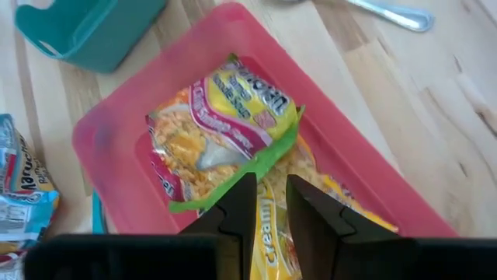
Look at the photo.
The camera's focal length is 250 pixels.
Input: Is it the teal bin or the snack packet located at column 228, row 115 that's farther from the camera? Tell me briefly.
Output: I think the teal bin.
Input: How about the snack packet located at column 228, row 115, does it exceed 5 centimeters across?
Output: yes
